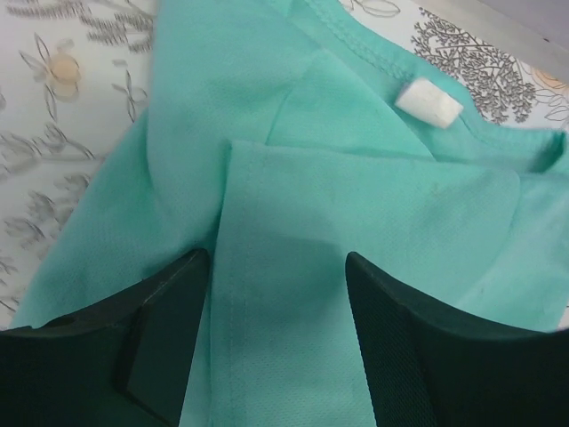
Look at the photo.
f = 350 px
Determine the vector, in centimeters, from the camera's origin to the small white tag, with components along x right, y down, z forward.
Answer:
[6.9, -5.6, 16.6]
